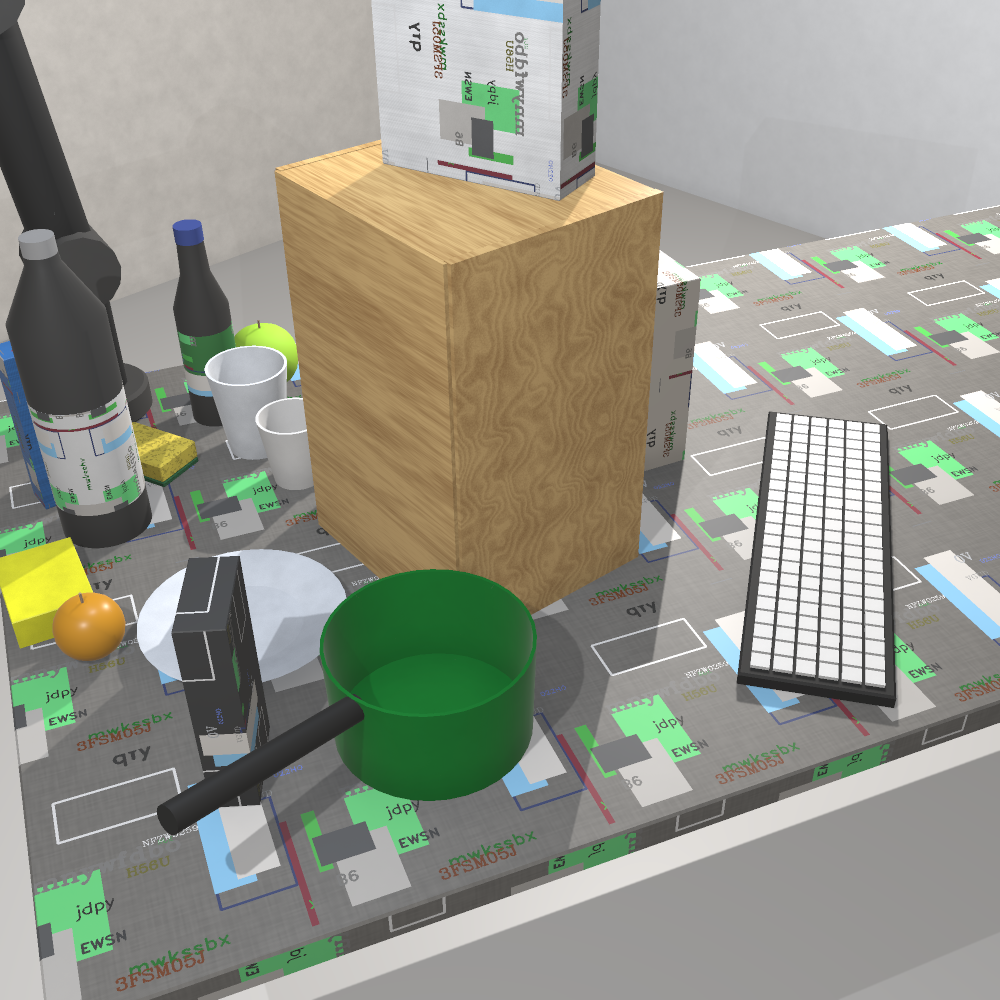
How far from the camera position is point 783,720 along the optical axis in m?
1.00

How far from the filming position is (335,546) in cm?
119.9

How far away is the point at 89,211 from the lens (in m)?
3.51

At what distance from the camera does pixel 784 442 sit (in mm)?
1310

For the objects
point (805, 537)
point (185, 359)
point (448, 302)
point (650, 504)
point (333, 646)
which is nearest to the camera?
point (448, 302)

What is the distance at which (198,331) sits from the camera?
1311 millimetres

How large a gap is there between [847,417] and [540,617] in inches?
19.41

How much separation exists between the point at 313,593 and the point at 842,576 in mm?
493

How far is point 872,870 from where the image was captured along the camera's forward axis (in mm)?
1977

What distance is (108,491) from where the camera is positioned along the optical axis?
46.02 inches

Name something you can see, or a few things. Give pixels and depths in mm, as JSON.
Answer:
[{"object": "bottle", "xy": [76, 399], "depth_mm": 1104}]

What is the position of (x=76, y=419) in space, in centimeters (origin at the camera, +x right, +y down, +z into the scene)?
(-39.0, -7.4, 111.5)

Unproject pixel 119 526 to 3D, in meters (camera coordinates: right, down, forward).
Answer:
(-0.375, 0.026, 1.195)

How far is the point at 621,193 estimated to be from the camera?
96.2 cm

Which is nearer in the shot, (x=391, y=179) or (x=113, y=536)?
(x=391, y=179)

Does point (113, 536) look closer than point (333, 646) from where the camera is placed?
No

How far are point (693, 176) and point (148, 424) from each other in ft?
10.72

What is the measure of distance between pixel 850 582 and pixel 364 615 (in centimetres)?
45.1
